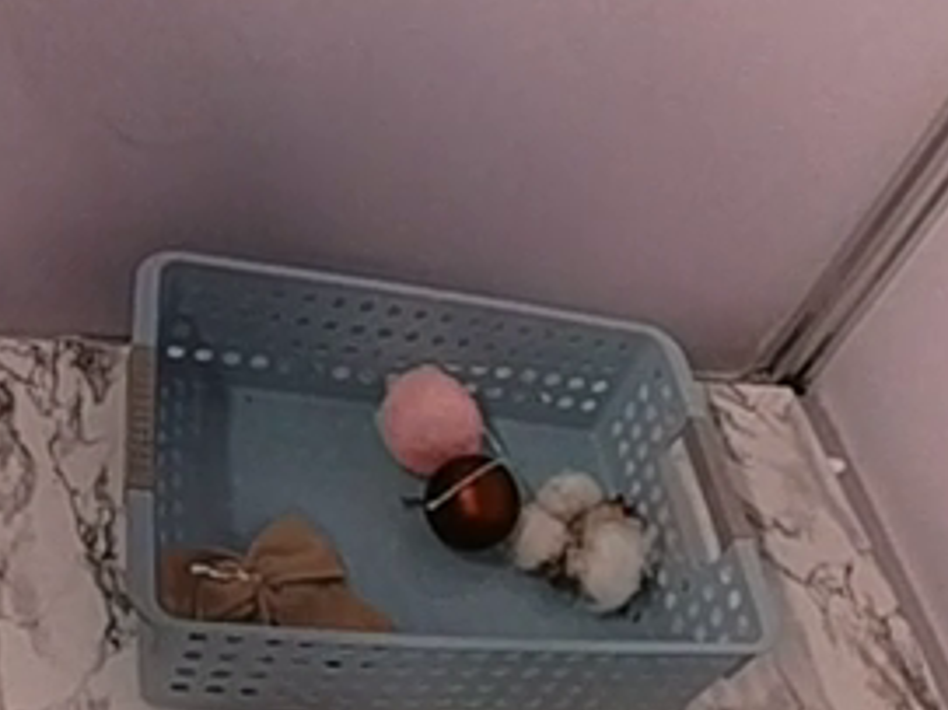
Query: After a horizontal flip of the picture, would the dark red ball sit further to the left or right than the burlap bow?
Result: left
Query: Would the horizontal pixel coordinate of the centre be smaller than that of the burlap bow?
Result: no
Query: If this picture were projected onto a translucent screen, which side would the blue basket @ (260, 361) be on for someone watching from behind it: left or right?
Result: right
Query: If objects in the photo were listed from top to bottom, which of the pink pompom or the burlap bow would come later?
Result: the burlap bow
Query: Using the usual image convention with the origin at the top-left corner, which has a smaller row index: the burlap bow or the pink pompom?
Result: the pink pompom
